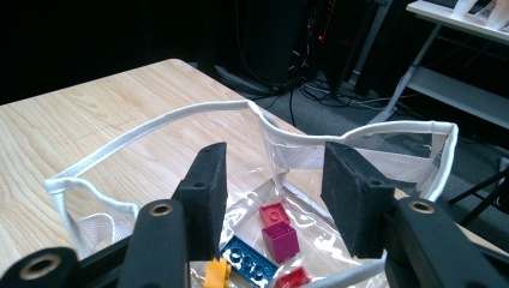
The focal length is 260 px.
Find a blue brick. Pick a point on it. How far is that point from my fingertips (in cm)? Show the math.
Where the fingertips would meet: pixel (274, 159), depth ≈ 11.2 cm
Blue brick: pixel (247, 258), depth ≈ 29.2 cm
Forward = object depth − fingertip depth = 29.2 − 11.2 = 18.0 cm
Right of the fingertips ≈ -1.6 cm
Down from the fingertips ≈ 12.2 cm
Straight-line distance = √(forward² + right² + down²) = √(18.0² + (-1.6)² + 12.2²) = 21.8 cm
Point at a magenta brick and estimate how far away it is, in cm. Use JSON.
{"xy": [280, 238], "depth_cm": 29.2}
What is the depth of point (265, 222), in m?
0.33
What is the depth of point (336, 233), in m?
0.34
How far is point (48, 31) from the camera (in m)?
1.05
